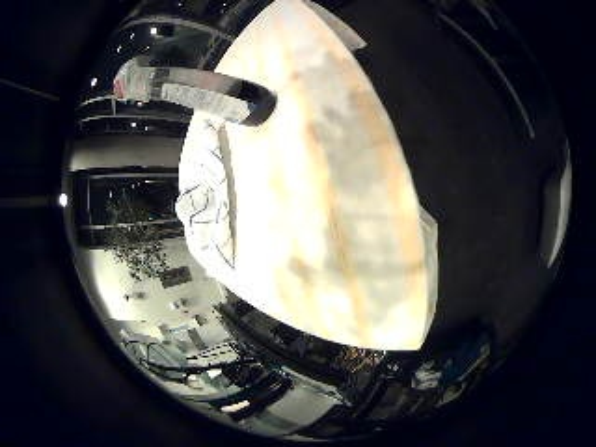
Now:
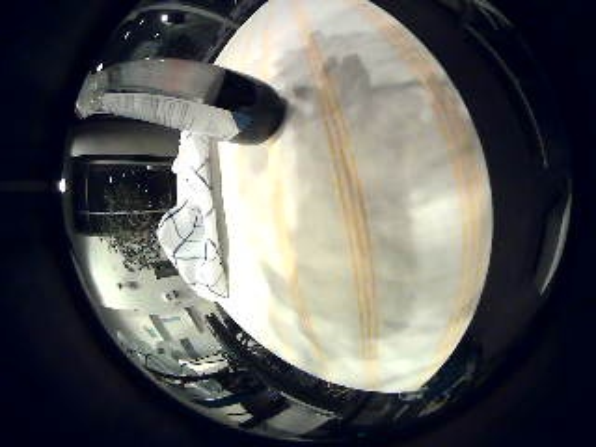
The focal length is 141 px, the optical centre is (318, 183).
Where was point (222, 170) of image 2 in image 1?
[231, 148]
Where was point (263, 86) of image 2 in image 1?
[262, 87]
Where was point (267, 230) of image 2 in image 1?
[266, 177]
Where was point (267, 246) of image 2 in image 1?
[266, 190]
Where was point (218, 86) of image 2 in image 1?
[238, 87]
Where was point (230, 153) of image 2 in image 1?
[237, 135]
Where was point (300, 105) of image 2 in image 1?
[284, 96]
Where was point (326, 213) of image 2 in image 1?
[300, 150]
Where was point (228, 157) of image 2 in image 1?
[236, 140]
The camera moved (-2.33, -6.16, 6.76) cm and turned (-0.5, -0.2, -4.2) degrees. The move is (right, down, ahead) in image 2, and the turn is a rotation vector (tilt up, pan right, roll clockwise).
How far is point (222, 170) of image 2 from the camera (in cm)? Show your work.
Match in image 1: (231, 148)
Lens distortion: too large to triangulate
Depth by eye ≈ 19.4 cm
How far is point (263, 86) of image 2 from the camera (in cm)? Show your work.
Match in image 1: (262, 87)
Lens distortion: too large to triangulate
Depth by eye ≈ 9.3 cm
